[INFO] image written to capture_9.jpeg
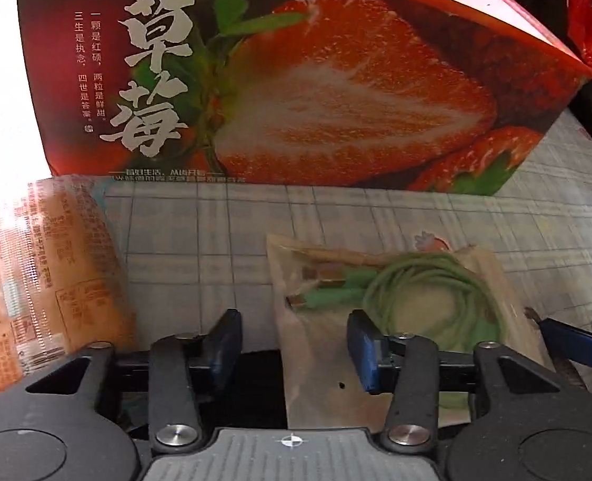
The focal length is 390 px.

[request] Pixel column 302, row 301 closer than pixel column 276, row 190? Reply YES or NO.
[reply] YES.
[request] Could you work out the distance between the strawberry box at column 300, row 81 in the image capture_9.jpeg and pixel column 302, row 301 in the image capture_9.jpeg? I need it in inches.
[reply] 4.0 inches.
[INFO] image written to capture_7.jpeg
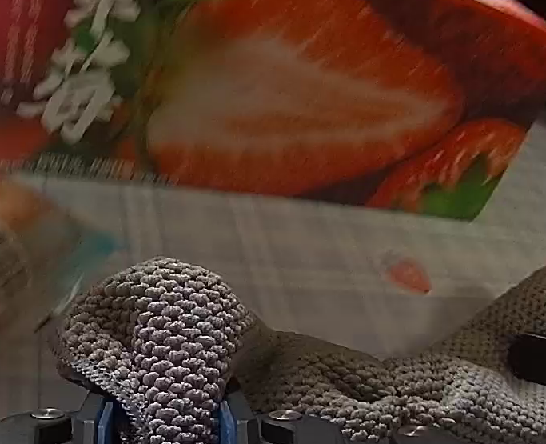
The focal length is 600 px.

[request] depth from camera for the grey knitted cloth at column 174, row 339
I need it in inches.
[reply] 5.3 inches.
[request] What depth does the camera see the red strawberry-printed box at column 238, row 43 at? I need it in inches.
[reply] 9.4 inches.
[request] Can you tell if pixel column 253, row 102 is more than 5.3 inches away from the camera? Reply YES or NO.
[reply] YES.
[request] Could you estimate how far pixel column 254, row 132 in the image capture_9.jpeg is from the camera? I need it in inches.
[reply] 7.3 inches.
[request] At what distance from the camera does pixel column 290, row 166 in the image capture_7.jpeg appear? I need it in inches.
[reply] 11.4 inches.
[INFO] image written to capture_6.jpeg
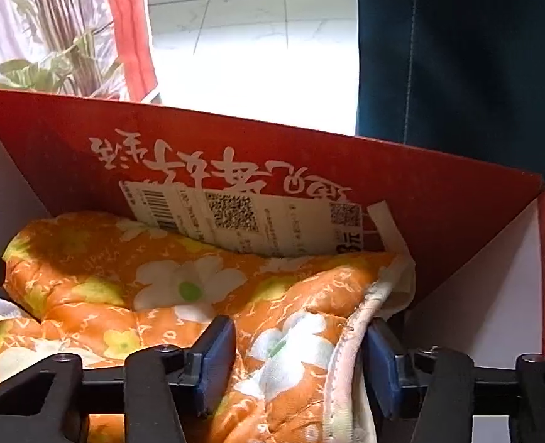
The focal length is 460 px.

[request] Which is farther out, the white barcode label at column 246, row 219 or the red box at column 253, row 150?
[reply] The white barcode label.
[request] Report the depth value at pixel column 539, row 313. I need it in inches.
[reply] 5.2 inches.
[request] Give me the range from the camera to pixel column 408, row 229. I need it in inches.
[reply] 7.7 inches.
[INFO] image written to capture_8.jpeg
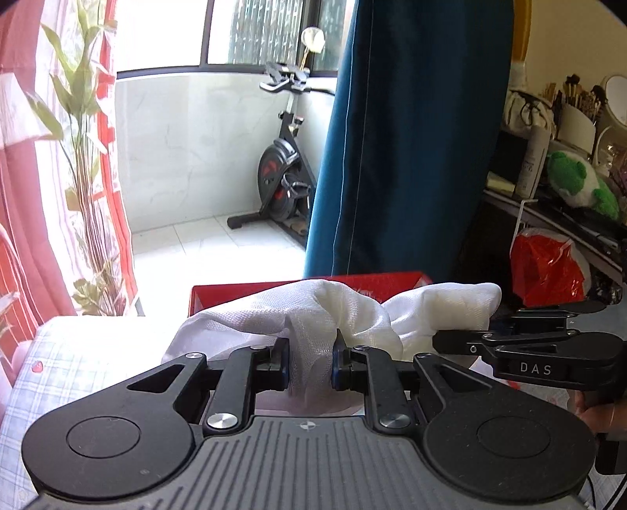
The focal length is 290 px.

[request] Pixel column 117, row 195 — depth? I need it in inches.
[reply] 28.3 inches.
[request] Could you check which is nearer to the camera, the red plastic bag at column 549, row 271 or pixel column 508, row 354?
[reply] Pixel column 508, row 354.
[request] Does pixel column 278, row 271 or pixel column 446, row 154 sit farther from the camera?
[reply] Pixel column 278, row 271.
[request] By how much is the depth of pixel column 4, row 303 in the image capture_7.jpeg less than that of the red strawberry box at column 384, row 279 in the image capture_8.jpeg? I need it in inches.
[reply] 8.8 inches.
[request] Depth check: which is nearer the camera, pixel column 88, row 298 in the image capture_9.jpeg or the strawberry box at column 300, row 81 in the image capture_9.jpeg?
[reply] Pixel column 88, row 298 in the image capture_9.jpeg.
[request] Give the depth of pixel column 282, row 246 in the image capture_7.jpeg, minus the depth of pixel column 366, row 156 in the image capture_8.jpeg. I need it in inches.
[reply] -4.7 inches.
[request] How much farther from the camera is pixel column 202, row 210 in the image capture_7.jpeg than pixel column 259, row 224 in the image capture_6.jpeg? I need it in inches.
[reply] 2.0 inches.
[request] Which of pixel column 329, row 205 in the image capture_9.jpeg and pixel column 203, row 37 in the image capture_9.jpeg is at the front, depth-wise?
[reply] Pixel column 203, row 37 in the image capture_9.jpeg.
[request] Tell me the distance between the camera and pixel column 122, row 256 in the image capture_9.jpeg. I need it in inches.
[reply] 6.9 inches.
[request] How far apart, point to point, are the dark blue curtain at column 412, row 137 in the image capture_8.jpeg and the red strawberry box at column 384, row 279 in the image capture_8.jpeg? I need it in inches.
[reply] 8.5 inches.
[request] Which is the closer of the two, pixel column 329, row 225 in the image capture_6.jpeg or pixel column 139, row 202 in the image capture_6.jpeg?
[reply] Pixel column 329, row 225 in the image capture_6.jpeg.
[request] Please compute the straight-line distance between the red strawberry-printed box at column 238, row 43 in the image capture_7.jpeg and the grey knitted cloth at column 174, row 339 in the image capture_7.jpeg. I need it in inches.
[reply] 5.7 inches.
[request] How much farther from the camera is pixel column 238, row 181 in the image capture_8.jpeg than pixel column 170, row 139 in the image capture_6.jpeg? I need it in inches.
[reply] 67.8 inches.
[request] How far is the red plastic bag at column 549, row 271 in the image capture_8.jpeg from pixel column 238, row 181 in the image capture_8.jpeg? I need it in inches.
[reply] 74.6 inches.
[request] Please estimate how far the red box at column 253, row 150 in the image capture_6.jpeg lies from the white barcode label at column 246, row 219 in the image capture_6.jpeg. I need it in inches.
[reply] 1.7 inches.
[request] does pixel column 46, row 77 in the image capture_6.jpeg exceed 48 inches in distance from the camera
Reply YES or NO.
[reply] NO.
